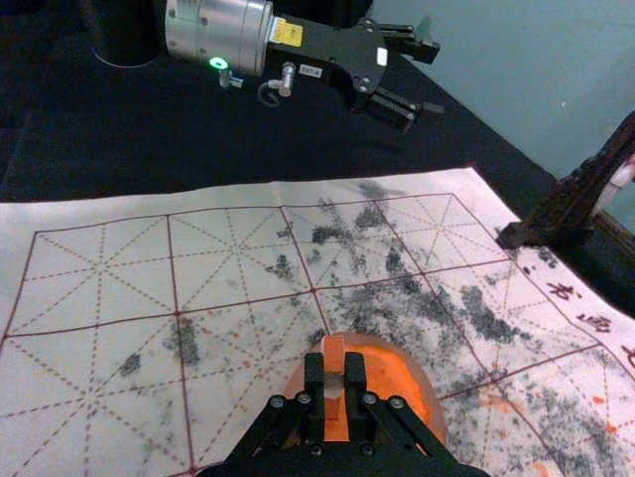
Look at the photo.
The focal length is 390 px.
Is the spot at pixel <483, 65> nearer to the point the photo was taken from than the spot at pixel <111, 96>? Yes or no? no
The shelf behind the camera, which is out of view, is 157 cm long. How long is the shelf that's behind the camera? 157 cm
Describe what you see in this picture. Your black gripper holds an orange-ended block over a round orange thing on a white gridded cloth stained with dark smudges, with another robot gripper and a dark brush-like object beyond.
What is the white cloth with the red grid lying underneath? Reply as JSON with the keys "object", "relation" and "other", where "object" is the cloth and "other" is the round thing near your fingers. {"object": "white gridded cloth", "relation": "under", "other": "round orange thing"}
closer to camera: the small block at pixel <332, 358> or the dish at pixel <433, 409>? Tell me briefly. The small block.
Taking depth into account, what's the distance between the dish at pixel <433, 409> and the small block at pixel <332, 358>? Tell me briefly. That's roughly 11.1 cm.
Can you tell how far the spot at pixel <391, 257> is from the camera? Tell me briefly. About 33.9 cm from the camera.
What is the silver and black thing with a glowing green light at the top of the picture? It is another robot arm's end with a gripper on it.
